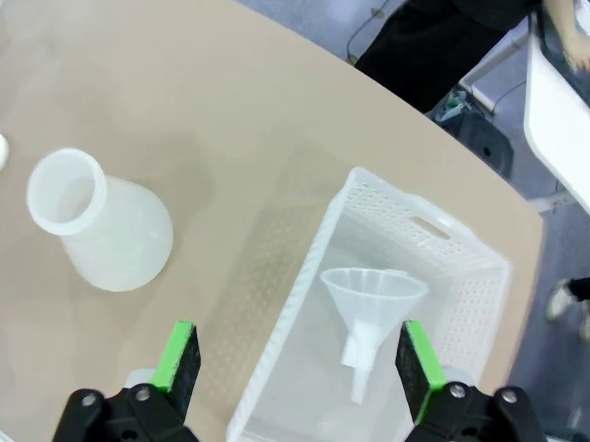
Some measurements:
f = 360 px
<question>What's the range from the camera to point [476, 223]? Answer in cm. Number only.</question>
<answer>43.8</answer>
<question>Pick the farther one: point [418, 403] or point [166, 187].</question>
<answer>point [166, 187]</answer>
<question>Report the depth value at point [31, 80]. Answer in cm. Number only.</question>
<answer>32.5</answer>
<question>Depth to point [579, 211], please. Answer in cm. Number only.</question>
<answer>170.4</answer>
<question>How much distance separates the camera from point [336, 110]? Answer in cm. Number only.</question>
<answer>41.6</answer>
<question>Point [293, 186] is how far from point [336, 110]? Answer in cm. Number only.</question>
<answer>11.4</answer>
